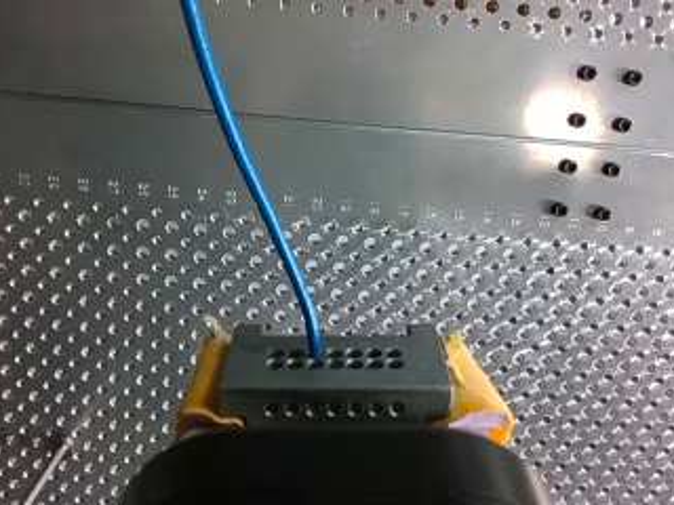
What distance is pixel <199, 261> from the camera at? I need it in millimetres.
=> 449 millimetres
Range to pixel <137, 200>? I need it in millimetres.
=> 436 millimetres
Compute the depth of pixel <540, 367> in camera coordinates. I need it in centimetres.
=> 47.9 centimetres
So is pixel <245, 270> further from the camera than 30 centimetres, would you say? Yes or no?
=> yes
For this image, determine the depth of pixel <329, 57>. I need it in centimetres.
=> 41.3 centimetres
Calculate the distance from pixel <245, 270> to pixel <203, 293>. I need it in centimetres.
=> 3.5 centimetres
